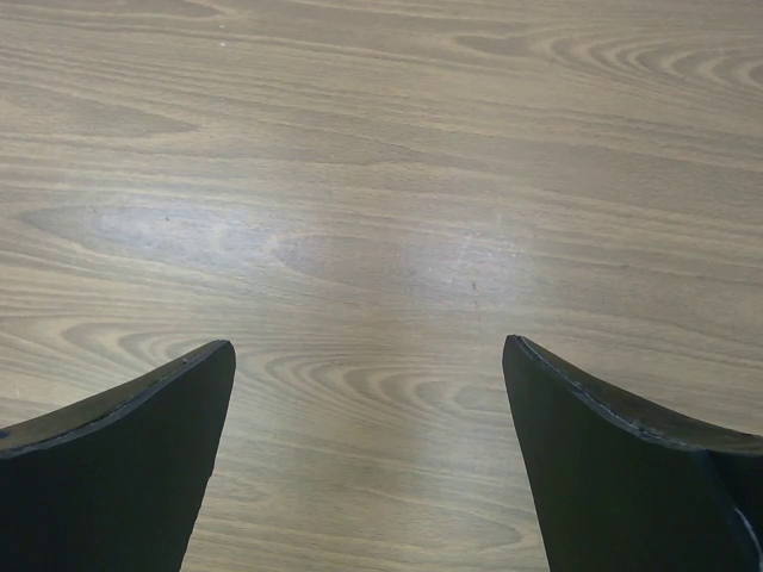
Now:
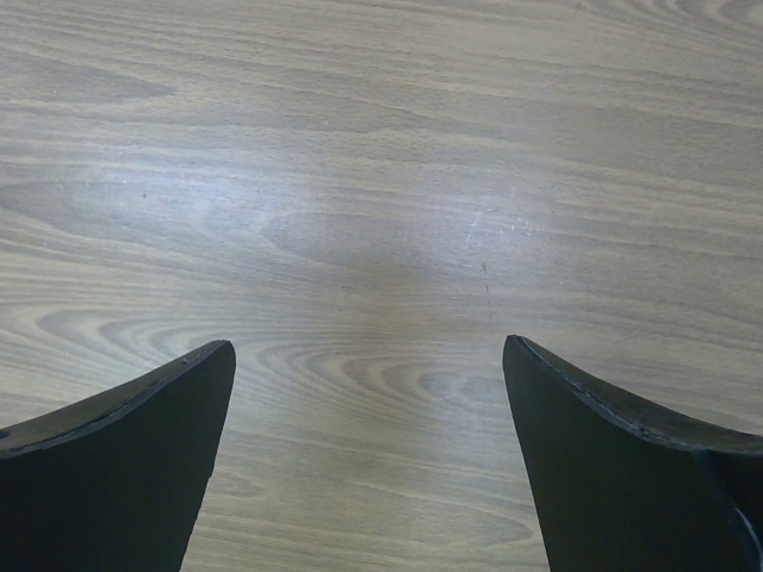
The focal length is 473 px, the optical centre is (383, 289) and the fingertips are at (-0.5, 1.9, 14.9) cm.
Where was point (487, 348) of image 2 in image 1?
[477, 359]
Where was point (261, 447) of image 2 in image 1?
[267, 453]
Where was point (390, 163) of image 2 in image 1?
[389, 192]
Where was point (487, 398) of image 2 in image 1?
[478, 406]
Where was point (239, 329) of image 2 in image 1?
[249, 341]
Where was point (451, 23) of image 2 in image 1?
[443, 73]
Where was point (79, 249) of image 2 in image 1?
[104, 267]
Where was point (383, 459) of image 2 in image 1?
[381, 465]
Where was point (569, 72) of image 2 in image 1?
[546, 115]
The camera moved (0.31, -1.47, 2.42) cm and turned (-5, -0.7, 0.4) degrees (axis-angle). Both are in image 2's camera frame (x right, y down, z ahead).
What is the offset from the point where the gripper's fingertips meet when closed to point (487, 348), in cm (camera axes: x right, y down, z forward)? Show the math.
Same point in image 1: (477, 359)
Lens distortion: small
Without the rotation = (477, 359) rotated by (5, 0.7, -0.4) degrees = (482, 317)
Parallax in y = 317 - 348 = -31 px
Pixels from centre = 317 - 289 = 28 px
Depth = (focal length * move down - pixels from centre * move ahead) / parallax = (473 * (-1.47) - 28 * 2.42) / (-31) = (-695.31 - 67.76) / (-31) = -763.07 / (-31) = 24.6 cm
Right of the camera = (x - centre x) * depth / focal length = (487 - 383) * 24.6 / 473 = 5.4 cm
Down from the camera = (y - centre y) * depth / focal length = (348 - 289) * 24.6 / 473 = 3.1 cm
From the fingertips = (right, down, depth) - fingertips = (5.4, 3.1, 24.6) - (-0.5, 1.9, 14.9) = (5.9, 1.2, 9.7) cm
Would the fingertips close on that exact spot? no
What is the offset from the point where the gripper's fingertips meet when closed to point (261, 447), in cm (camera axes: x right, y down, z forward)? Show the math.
Same point in image 1: (267, 453)
Lens distortion: small
Without the rotation = (267, 453) rotated by (5, 0.7, -0.4) degrees = (277, 408)
Parallax in y = 408 - 447 = -39 px
Pixels from centre = 408 - 289 = 119 px
Depth = (focal length * move down - pixels from centre * move ahead) / parallax = (473 * (-1.47) - 119 * 2.42) / (-39) = (-695.31 - 287.98) / (-39) = -983.29 / (-39) = 25.2 cm
Right of the camera = (x - centre x) * depth / focal length = (261 - 383) * 25.2 / 473 = -6.5 cm
Down from the camera = (y - centre y) * depth / focal length = (447 - 289) * 25.2 / 473 = 8.4 cm
From the fingertips = (right, down, depth) - fingertips = (-6.5, 8.4, 25.2) - (-0.5, 1.9, 14.9) = (-6.0, 6.5, 10.3) cm
Would the fingertips close on that exact spot? no
